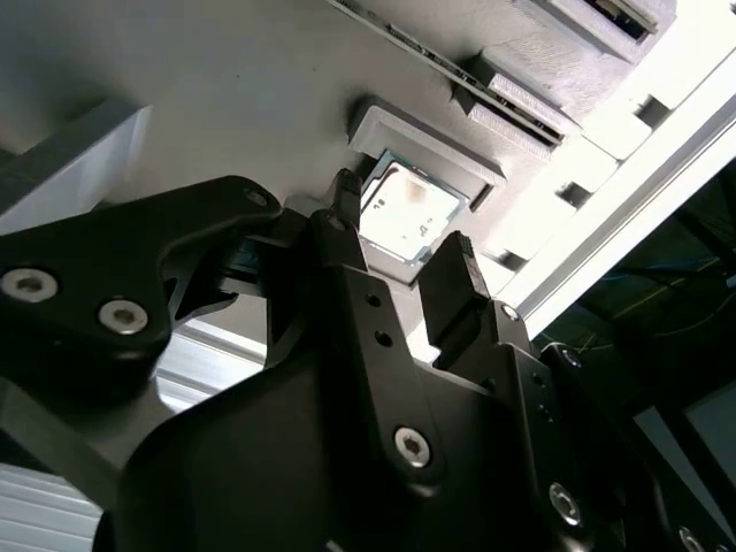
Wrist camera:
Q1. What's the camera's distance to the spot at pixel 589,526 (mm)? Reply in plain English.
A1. It's 69mm away.

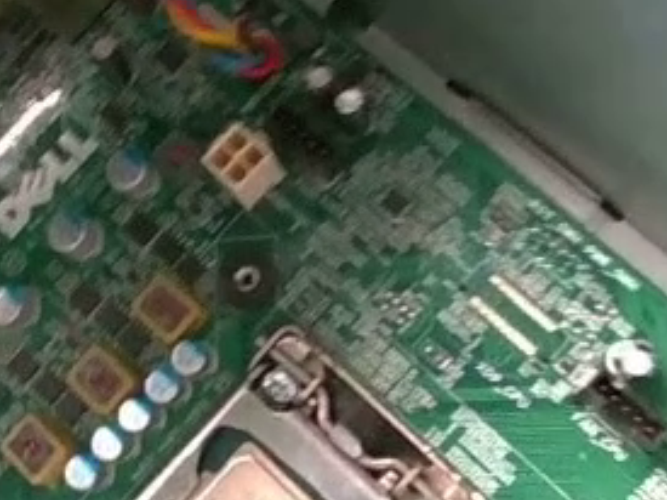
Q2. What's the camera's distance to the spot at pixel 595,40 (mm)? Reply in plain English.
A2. It's 141mm away.

